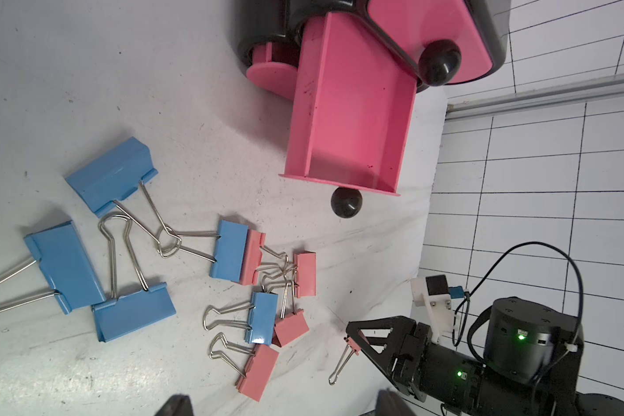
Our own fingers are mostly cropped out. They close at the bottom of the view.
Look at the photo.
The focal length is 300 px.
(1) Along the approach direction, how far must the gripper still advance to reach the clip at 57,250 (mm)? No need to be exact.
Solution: 93mm
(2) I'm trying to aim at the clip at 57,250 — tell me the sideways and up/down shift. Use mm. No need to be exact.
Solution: left 130mm / up 0mm
